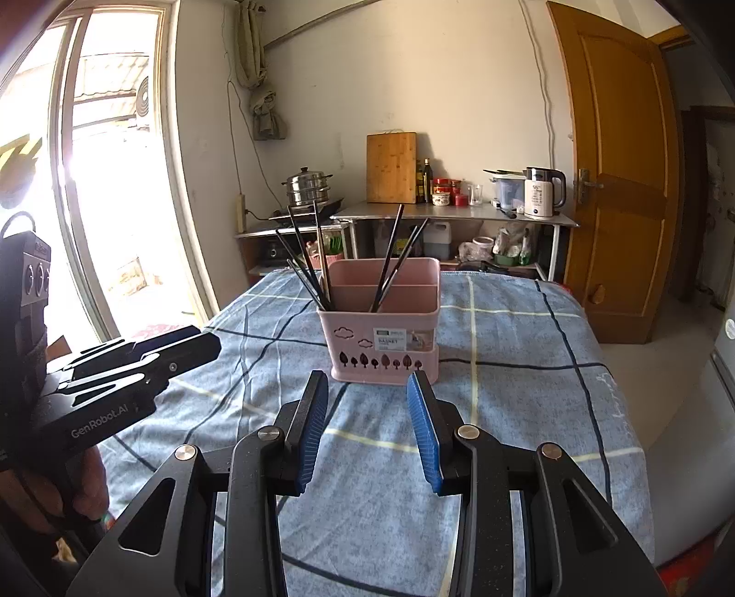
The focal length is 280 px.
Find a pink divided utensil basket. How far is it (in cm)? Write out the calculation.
Location: (381, 347)
Edge pixels: (321, 321), (437, 321)
Size in pixels = 437 - 321 = 116 px
Physical size ≈ 14.0 cm
Depth = focal length × physical size / size in pixels = 280 × 14.0 / 116 = 33.8 cm
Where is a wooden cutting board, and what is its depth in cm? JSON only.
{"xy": [391, 152], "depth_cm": 149.0}
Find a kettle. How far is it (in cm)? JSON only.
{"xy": [539, 206], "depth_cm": 102.8}
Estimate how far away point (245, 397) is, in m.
0.363
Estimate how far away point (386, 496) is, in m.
0.229
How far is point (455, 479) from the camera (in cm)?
6.5
